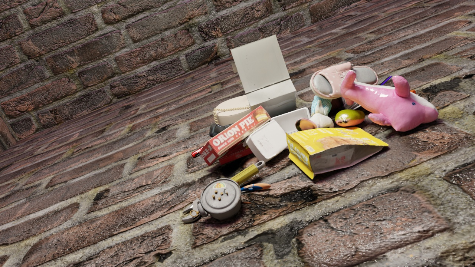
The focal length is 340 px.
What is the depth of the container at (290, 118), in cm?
113.8
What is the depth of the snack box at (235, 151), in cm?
115.8
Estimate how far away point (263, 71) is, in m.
1.107
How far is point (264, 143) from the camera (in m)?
1.016
